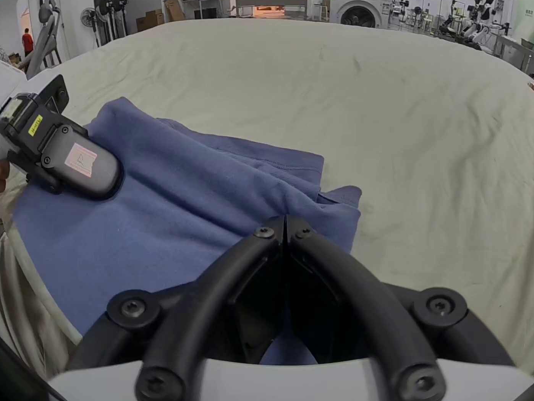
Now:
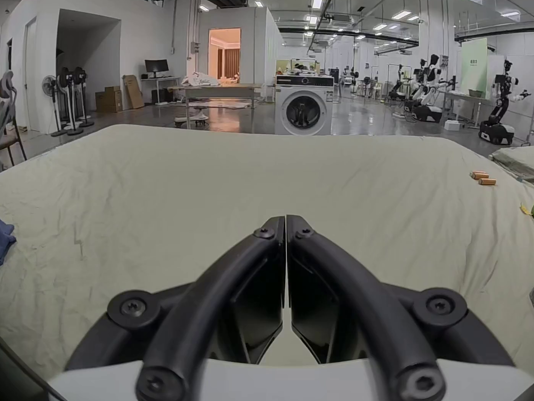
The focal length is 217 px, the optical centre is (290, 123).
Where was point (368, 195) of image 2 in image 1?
[446, 63]
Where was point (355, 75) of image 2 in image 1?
[404, 4]
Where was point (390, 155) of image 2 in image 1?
[456, 50]
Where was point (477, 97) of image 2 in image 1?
[529, 48]
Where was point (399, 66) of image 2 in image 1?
[452, 1]
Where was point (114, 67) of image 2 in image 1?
out of view
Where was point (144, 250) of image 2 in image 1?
[232, 71]
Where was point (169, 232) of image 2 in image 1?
[258, 61]
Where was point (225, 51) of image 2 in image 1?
out of view
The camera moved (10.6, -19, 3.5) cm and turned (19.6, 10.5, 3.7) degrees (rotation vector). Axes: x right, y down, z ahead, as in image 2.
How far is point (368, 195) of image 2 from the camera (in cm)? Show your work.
In image 1: (446, 63)
Lens distortion: too large to triangulate
Estimated depth ≈ 51.8 cm
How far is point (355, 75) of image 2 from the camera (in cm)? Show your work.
In image 1: (404, 4)
Lens distortion: too large to triangulate
Estimated depth ≈ 760.0 cm
